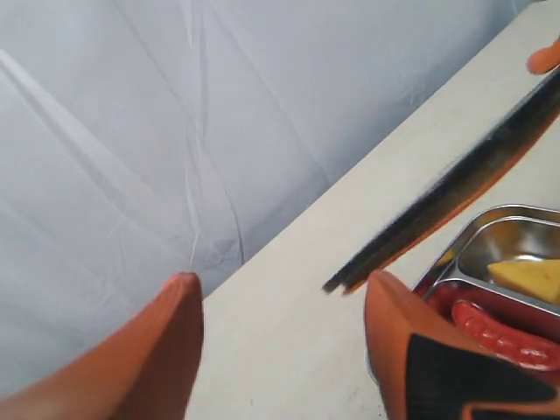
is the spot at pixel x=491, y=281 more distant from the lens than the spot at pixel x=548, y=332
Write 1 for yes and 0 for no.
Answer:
1
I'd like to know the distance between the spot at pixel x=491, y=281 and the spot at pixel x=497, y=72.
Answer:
They're about 49.3cm apart.
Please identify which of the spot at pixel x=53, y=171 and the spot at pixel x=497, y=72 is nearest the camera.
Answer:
Going with the spot at pixel x=53, y=171.
